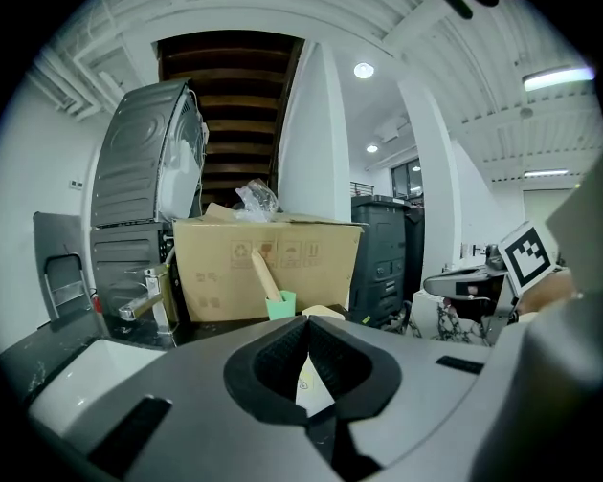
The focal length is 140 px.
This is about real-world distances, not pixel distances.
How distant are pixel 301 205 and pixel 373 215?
22.11 inches

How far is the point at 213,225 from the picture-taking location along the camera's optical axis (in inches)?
12.07

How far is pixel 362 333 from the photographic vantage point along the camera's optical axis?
74mm

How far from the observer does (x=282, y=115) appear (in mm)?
1296

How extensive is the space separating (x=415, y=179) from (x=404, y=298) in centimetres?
572.1

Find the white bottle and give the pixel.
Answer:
(305, 383)

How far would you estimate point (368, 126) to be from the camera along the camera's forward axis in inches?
143.35

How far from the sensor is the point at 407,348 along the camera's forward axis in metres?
0.051

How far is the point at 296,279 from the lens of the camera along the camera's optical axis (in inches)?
15.10

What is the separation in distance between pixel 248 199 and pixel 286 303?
1.181 ft

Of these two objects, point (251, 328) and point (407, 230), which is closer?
point (251, 328)

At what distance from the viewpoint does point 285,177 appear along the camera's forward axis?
5.730 feet

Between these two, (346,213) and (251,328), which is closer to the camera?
(251,328)

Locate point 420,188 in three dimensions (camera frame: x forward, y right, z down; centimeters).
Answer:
(437.5, 449.1, -200.9)

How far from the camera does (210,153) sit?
57.96 inches

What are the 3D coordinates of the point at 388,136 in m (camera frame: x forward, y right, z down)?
(4.016, 3.034, -3.749)

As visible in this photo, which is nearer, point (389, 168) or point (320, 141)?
point (320, 141)

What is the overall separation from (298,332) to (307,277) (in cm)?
30.8
